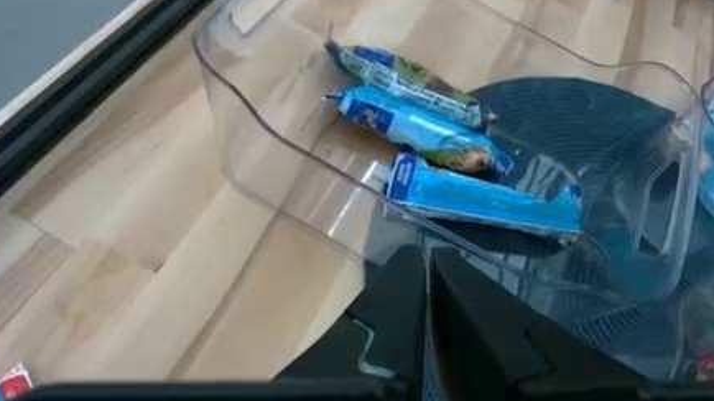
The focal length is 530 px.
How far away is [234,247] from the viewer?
0.312 m

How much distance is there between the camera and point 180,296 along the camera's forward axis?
293 mm

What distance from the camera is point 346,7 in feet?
1.405

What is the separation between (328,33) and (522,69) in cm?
16.5

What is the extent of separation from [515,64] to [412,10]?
0.099 m

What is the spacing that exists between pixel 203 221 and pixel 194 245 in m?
0.016

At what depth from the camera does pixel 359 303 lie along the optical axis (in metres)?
0.079

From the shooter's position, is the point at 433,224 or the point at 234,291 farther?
the point at 433,224

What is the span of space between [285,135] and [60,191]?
5.35 inches

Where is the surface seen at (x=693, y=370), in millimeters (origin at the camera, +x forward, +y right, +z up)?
(323, 208, -105)

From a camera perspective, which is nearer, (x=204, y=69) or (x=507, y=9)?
(x=204, y=69)

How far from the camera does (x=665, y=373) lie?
323 mm

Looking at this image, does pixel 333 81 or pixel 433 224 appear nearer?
pixel 433 224

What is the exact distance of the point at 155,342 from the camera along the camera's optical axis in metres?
0.280

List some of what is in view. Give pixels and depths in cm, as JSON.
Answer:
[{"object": "tray", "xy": [324, 171], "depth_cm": 35.0}]

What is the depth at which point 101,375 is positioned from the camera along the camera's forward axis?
0.267 meters

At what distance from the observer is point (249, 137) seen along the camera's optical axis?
350mm

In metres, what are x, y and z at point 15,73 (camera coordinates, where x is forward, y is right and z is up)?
(1.288, -0.819, 0.307)
